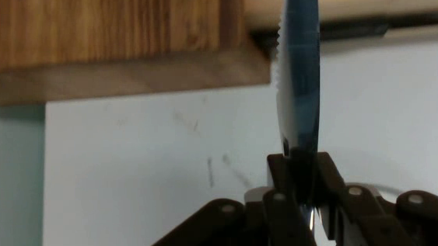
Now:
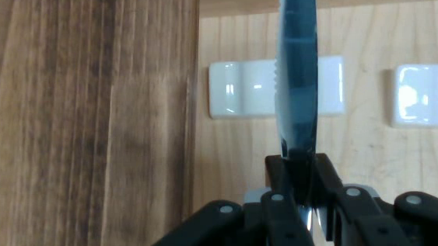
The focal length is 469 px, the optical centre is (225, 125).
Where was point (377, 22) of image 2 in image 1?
out of view
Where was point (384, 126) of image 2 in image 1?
out of view
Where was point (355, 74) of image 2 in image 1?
out of view
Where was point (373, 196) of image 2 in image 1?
on the gripper
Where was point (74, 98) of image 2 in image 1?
out of view
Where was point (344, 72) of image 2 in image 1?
out of view
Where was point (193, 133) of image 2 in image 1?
out of view
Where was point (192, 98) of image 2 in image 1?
out of view
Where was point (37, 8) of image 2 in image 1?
out of view
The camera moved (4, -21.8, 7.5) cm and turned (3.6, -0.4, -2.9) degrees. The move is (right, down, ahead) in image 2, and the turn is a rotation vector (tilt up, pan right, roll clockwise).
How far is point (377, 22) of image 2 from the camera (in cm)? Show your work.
In image 1: out of view, so can't triangulate
Estimated depth ≈ 36.2 cm
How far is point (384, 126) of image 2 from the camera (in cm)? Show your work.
In image 1: out of view, so can't triangulate
Estimated depth ≈ 34.6 cm
